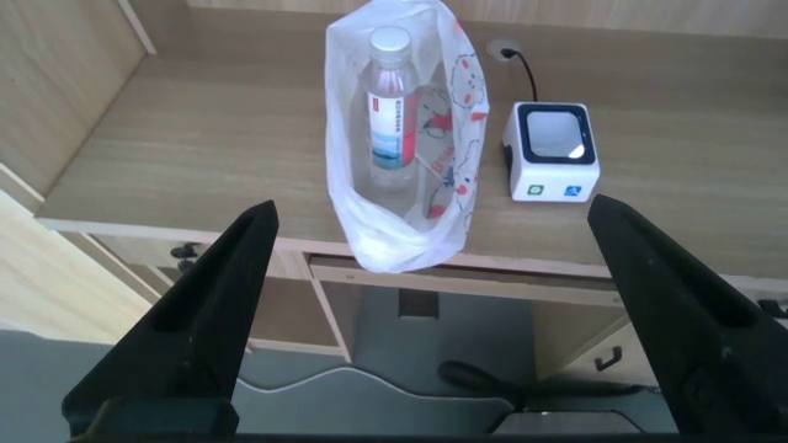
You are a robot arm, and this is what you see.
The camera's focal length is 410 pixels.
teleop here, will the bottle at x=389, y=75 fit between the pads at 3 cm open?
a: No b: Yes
a
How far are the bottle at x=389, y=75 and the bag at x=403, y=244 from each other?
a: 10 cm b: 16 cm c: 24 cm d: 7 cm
b
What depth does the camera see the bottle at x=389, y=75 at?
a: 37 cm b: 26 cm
a
